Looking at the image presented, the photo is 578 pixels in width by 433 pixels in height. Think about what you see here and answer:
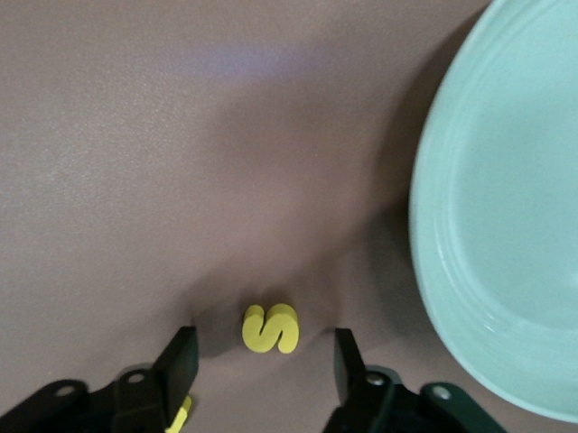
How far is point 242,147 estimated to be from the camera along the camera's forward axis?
0.440 feet

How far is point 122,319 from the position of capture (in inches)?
5.95

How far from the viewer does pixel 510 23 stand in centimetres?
11.6

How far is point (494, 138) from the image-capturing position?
13.3cm

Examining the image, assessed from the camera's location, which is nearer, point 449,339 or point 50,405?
point 50,405

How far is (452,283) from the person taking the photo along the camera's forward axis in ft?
0.456

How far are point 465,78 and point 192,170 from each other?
10.3 centimetres

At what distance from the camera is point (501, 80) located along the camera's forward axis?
0.417 feet

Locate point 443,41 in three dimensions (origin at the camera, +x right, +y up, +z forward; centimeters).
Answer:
(5.6, 6.5, 12.7)

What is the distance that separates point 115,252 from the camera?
0.143 meters

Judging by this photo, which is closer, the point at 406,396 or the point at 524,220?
the point at 406,396

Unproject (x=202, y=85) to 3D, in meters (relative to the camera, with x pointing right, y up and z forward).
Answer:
(-0.032, 0.049, 0.128)

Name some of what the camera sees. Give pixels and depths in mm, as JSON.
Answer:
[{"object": "green plate", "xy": [506, 225], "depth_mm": 142}]

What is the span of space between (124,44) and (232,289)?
102 mm

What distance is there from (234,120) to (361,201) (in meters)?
0.059

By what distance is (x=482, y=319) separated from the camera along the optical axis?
0.479ft

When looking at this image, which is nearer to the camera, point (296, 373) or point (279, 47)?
point (279, 47)

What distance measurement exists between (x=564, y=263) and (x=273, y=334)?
5.04 inches
